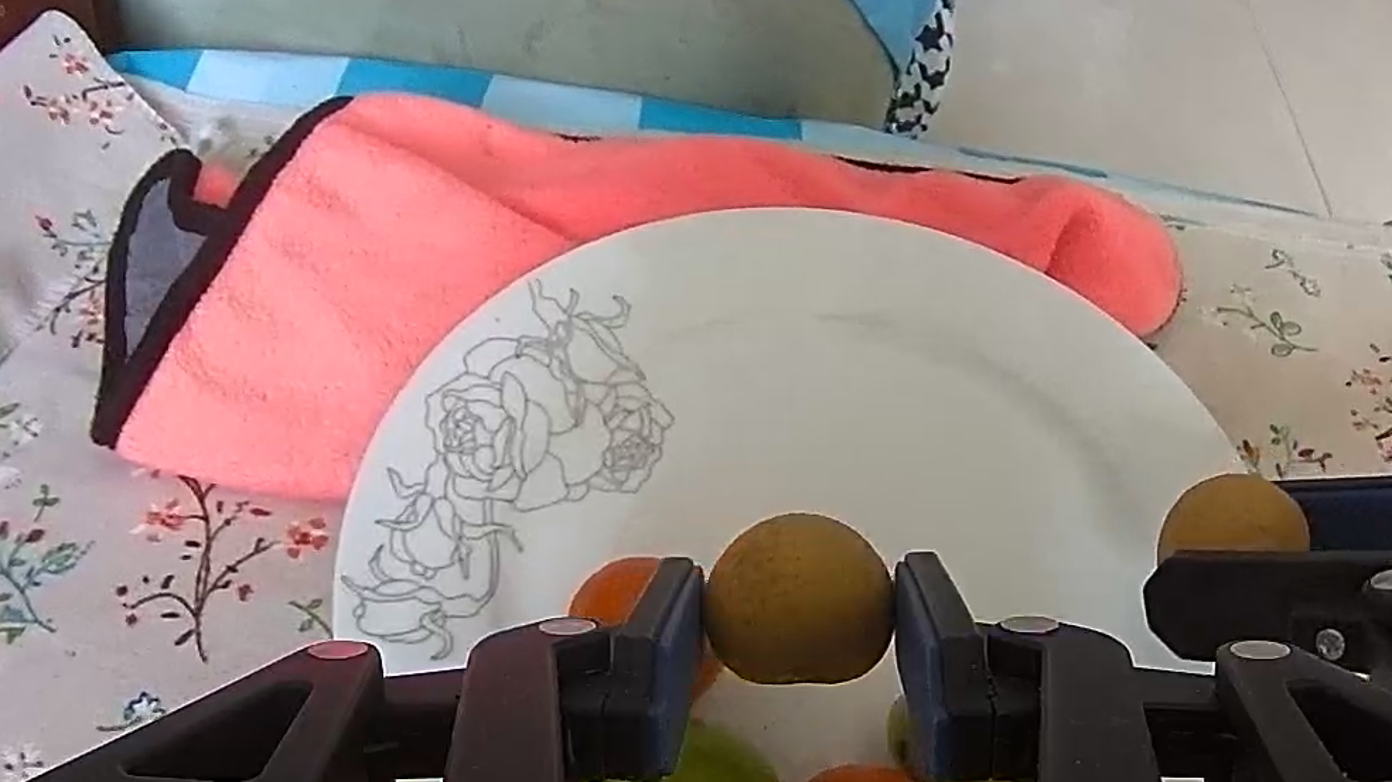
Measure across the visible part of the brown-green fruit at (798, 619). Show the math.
Actual size: about 2.4 cm
Opposite edges: (798, 514), (798, 682)
Apparent size = 682 - 514 = 168 px
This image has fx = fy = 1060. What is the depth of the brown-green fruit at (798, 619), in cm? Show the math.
Distance from the camera = focal length * actual size / apparent size = 1060 * 2.4 / 168 = 15.1 cm
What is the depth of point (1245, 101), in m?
1.142
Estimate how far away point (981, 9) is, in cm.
118.5
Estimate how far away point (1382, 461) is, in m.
0.286
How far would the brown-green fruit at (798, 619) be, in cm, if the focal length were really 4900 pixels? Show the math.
Distance from the camera = focal length * actual size / apparent size = 4900 * 2.4 / 168 = 70.0 cm
